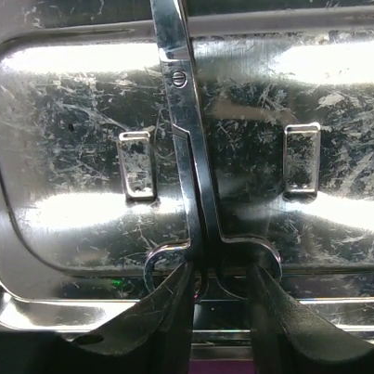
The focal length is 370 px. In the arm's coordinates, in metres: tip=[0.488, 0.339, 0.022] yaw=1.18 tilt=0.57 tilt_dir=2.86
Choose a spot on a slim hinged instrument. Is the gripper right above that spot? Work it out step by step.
Slim hinged instrument: pixel (189, 139)
Spot straight below the gripper: (220, 271)
Gap right in the image ≈ -0.010 m
Gap up in the image ≈ 0.053 m
Image right, in the arm's axes = (cos(yaw), sin(yaw)) = (cos(1.18), sin(1.18)) = (0.381, 0.925)
Image up, in the arm's axes = (-sin(yaw), cos(yaw)) = (-0.925, 0.381)
Move = gap right × image right + gap up × image up = -0.010 × (0.381, 0.925) + 0.053 × (-0.925, 0.381) = (-0.053, 0.011) m
Target = tip + move = (0.488, 0.339) + (-0.053, 0.011) = (0.435, 0.350) m
Length of the move = √((-0.053)² + 0.011²) = 0.054 m
Lined up (within 0.02 m)? 0.054 ≥ 0.02, so no
